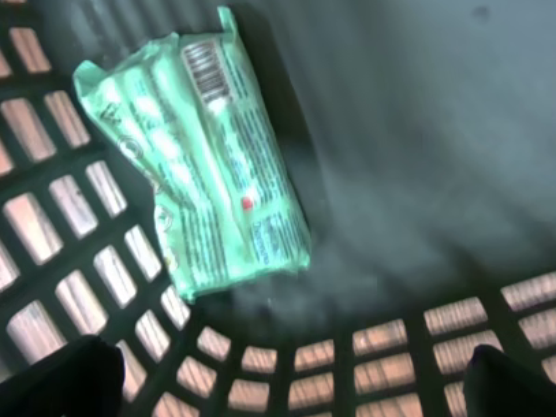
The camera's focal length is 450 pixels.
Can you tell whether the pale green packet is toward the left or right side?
left

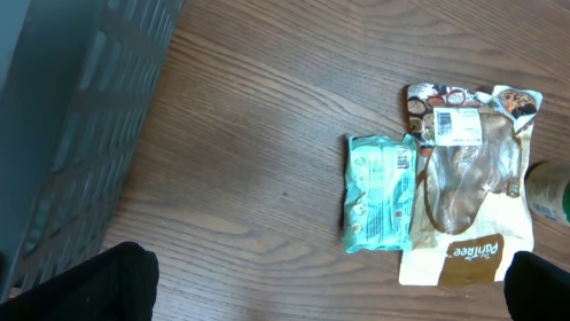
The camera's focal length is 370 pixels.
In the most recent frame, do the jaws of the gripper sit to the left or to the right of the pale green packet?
left

